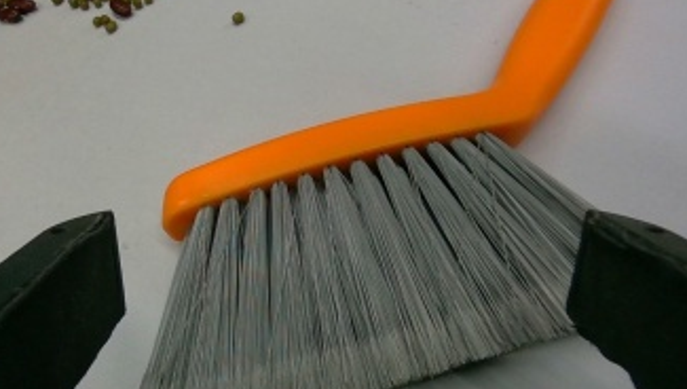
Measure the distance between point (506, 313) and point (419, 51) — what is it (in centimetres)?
10.8

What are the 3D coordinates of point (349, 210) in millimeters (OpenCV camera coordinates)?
(2, 4, 130)

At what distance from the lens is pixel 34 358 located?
61mm

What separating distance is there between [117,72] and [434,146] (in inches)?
5.35

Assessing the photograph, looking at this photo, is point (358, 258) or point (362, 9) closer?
point (358, 258)

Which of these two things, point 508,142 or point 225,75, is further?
point 225,75

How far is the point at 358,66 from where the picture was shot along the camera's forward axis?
18.2 centimetres

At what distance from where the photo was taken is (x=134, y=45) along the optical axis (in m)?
0.195

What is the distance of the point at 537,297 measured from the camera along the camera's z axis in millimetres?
117

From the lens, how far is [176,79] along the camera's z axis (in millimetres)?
183

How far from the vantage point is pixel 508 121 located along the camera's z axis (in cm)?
14.9

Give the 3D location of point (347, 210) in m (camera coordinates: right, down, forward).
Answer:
(0.001, 0.004, 0.130)

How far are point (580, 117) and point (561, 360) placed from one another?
8.5 centimetres

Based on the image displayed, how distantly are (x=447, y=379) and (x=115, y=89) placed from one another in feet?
0.536

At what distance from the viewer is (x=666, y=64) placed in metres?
0.176

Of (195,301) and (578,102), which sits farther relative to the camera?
(578,102)

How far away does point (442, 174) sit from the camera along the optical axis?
14.2cm

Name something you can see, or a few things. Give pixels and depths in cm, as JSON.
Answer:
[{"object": "bristles", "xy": [351, 267], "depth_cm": 12.6}]
